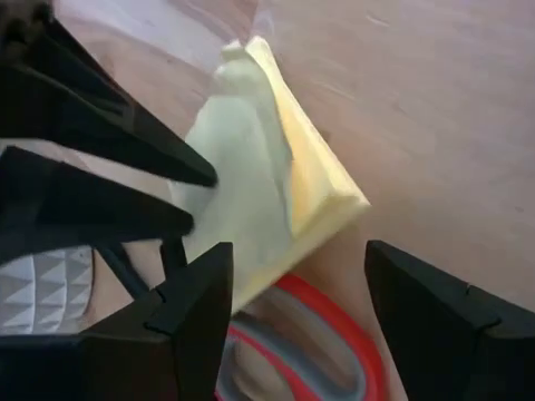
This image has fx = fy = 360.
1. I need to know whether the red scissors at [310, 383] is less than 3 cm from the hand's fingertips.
no
